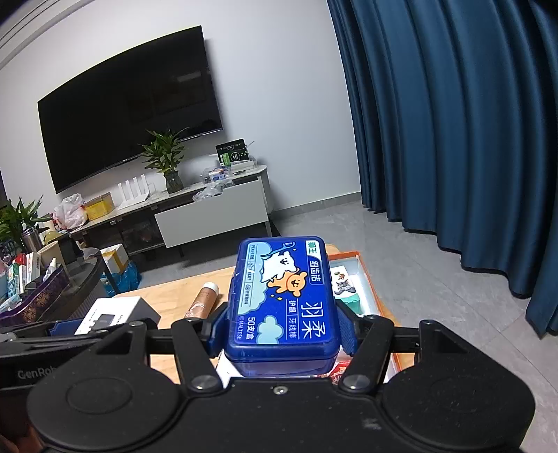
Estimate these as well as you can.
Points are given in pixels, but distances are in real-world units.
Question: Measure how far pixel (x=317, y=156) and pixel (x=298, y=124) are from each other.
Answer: about 27cm

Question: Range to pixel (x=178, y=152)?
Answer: about 141cm

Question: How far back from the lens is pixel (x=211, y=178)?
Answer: about 145cm

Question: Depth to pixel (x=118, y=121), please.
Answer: about 134cm

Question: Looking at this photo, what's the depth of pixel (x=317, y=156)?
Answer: about 174cm

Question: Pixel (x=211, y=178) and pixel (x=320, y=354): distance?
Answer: about 148cm

